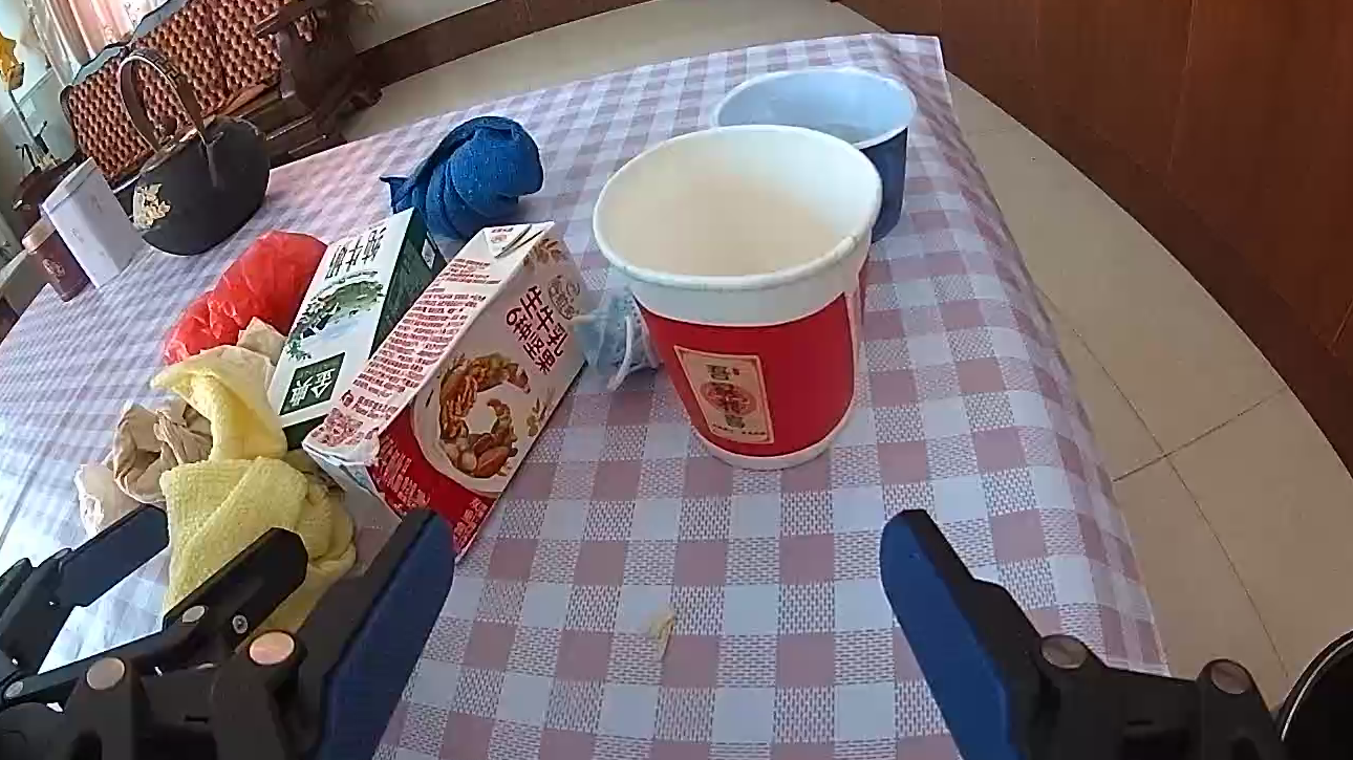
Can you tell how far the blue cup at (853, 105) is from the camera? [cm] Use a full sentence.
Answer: The z-distance from the camera to the blue cup at (853, 105) is 26.6 cm.
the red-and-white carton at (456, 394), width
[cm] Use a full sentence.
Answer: The width of the red-and-white carton at (456, 394) is 6.0 cm.
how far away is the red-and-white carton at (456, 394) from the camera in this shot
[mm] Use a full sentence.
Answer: Along the camera's viewing axis, the red-and-white carton at (456, 394) is 187 mm out.
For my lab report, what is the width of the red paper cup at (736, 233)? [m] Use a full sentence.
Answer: The width of the red paper cup at (736, 233) is 0.055 m.
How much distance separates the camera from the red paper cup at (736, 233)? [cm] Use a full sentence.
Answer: The estimated depth of the red paper cup at (736, 233) from the camera is 17.2 cm.
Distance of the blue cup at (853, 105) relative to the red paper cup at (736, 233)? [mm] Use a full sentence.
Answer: The distance of the red paper cup at (736, 233) from the blue cup at (853, 105) is about 137 mm.
